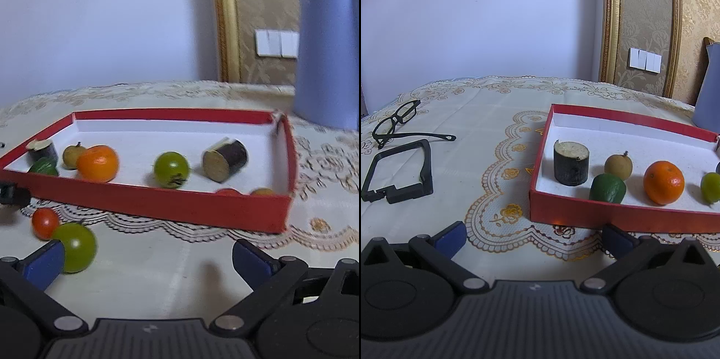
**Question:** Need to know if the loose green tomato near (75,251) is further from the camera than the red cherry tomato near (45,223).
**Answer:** no

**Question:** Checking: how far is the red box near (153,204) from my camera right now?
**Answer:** 211 millimeters

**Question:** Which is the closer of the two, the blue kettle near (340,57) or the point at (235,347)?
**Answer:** the point at (235,347)

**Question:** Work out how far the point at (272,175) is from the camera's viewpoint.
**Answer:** 264 millimeters

